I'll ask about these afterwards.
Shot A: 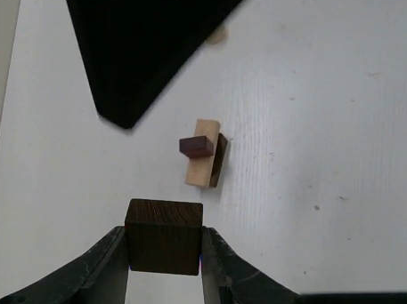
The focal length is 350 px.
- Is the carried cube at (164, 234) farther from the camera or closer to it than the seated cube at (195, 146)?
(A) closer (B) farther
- A
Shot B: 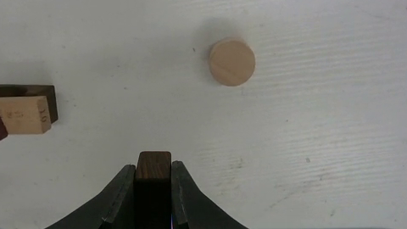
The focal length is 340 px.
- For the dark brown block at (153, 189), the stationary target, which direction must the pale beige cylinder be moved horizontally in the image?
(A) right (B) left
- B
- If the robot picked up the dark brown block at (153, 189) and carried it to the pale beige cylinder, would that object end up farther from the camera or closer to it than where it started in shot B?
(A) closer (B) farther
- B
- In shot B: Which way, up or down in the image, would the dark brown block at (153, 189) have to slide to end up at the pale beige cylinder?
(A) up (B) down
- A
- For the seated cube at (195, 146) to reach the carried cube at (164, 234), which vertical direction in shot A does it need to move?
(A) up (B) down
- B
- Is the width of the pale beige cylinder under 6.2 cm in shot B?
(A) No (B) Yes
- B
